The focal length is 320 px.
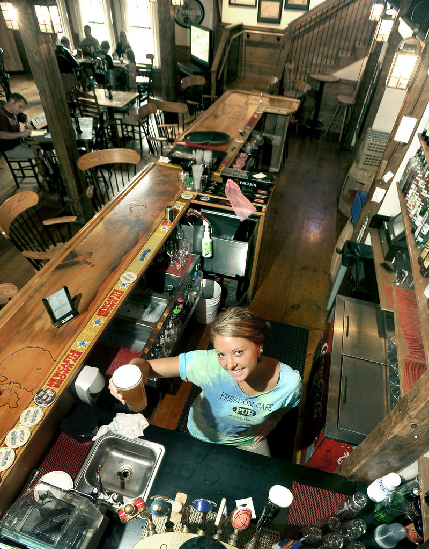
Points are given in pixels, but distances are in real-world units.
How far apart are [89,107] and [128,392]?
6.40 m

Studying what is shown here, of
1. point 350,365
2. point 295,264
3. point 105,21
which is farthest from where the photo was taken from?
point 105,21

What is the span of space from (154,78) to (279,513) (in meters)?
12.5

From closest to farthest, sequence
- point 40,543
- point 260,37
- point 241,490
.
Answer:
point 40,543, point 241,490, point 260,37

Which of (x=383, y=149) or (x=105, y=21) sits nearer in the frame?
(x=383, y=149)

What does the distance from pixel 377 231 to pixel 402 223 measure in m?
0.40

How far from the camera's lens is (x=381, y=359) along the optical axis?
2383 mm

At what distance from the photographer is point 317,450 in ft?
7.14

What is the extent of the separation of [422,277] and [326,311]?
79.1 inches

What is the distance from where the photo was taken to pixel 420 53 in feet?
8.55

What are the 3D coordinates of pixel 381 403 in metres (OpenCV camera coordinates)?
(1.13, 0.87, 2.13)

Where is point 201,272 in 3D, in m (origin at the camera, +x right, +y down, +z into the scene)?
(-0.13, -0.02, 3.03)

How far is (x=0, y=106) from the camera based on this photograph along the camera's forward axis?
5.29 meters

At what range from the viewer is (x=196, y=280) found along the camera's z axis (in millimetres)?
3000

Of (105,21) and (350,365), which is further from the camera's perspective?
(105,21)

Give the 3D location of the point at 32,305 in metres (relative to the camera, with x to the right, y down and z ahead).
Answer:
(-1.22, 0.21, 2.11)

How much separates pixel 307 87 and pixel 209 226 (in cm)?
547

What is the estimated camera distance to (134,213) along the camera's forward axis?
3.04 m

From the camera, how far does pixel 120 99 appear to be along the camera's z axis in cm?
643

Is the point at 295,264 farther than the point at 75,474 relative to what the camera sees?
Yes

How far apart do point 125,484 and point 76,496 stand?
29cm

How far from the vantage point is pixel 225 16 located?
8992mm

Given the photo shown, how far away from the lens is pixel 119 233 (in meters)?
2.79
